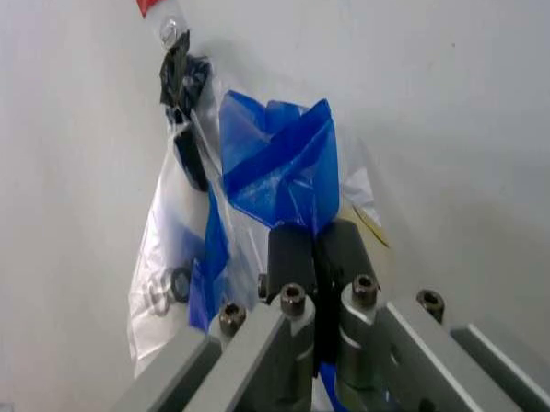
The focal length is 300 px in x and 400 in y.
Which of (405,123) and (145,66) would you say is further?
(145,66)

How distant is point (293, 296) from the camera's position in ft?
0.297

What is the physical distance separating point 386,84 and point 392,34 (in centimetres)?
3.2

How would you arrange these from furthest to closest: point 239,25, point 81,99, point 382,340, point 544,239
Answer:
point 81,99, point 239,25, point 544,239, point 382,340

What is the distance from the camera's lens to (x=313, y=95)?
297 millimetres

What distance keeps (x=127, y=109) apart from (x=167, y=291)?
0.627ft

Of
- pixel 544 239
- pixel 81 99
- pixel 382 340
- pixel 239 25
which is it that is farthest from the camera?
pixel 81 99

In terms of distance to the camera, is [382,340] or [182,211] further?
[182,211]

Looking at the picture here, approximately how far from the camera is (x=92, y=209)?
44.3 centimetres

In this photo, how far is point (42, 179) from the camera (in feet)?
1.563

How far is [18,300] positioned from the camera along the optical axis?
1.815 feet

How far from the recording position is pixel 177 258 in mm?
330

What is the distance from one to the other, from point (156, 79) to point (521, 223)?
0.393 meters

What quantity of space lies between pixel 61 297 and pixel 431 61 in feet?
1.954

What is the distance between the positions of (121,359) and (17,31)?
404 millimetres

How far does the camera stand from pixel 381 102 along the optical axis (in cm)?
27.4

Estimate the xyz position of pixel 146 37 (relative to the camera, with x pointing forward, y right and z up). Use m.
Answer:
(0.362, -0.155, 0.153)

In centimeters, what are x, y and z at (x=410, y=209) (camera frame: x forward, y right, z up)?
(27.8, 12.6, -0.2)

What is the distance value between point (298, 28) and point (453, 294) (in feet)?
0.786

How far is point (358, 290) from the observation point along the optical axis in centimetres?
8.9

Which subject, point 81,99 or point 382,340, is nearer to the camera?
point 382,340

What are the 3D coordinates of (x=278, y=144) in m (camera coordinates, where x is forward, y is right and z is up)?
(0.128, 0.002, 0.019)

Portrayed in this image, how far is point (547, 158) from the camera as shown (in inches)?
9.22
